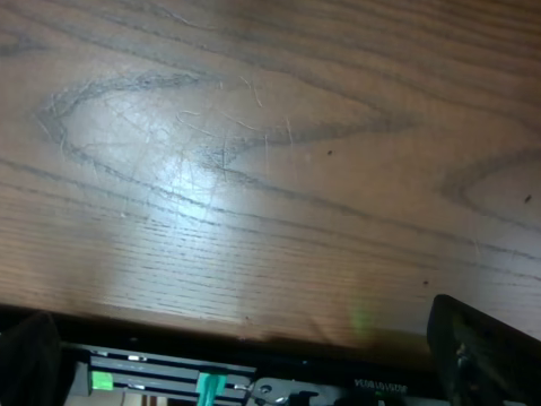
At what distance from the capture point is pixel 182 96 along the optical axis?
18.5 centimetres

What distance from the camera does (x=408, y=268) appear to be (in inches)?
10.48

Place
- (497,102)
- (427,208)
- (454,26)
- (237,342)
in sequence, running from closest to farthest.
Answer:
(454,26)
(497,102)
(427,208)
(237,342)

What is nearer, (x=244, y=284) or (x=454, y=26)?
(x=454, y=26)

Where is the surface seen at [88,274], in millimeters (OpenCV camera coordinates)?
(-129, 51, 248)

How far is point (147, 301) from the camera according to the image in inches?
10.53

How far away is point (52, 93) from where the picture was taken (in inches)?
7.00

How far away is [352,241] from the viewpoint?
0.25 meters

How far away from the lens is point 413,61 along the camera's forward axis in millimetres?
187

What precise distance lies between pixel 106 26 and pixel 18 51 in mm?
47

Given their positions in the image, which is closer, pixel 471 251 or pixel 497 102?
pixel 497 102

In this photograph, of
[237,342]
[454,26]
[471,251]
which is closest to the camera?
[454,26]

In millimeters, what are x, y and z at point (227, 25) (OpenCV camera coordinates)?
(-20, -83, 169)

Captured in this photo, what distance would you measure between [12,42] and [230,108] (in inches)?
4.34

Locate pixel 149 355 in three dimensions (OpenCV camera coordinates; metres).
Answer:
(-0.096, 0.121, 0.281)

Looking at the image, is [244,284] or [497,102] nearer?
[497,102]

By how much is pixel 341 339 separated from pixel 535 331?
0.15 m

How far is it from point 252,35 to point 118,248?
0.519ft

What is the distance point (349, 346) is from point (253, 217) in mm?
155

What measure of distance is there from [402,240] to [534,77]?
0.371 ft

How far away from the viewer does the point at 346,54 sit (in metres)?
0.18

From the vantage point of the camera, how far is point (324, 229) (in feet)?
0.79

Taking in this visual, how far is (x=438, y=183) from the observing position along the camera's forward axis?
0.749 ft
